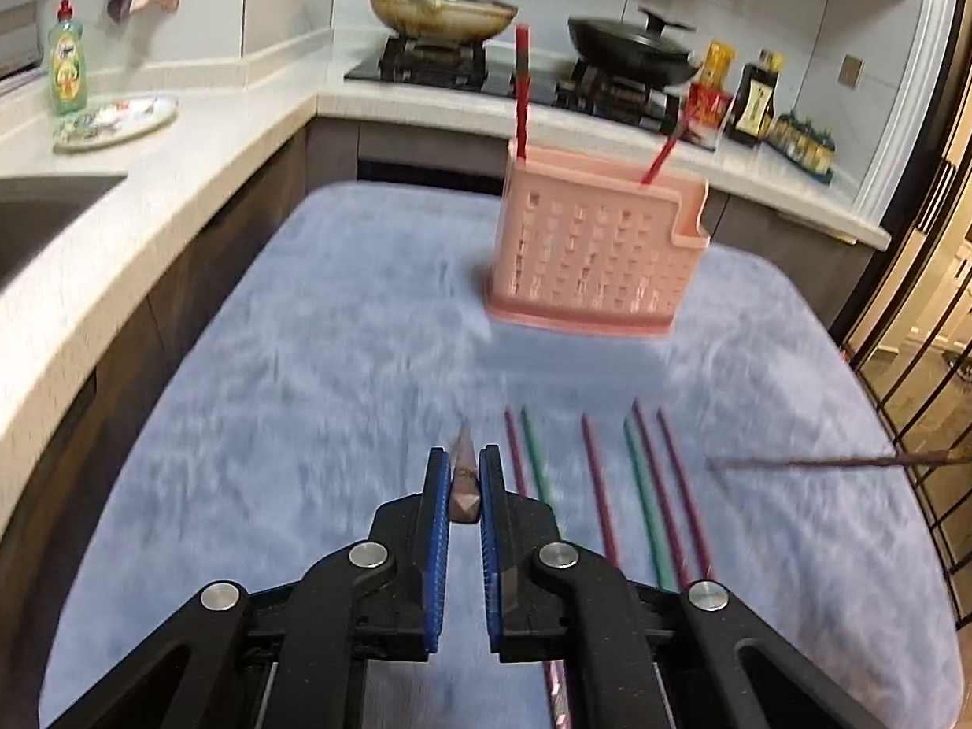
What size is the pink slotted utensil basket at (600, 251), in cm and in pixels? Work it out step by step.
Real span ≈ 15.9 cm
Opposite edges: (586, 333), (615, 159)
Apparent span = √((615 - 586)² + (333 - 159)²) = 176 px
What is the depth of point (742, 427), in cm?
36.4
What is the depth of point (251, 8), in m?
0.641
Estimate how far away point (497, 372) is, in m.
0.380
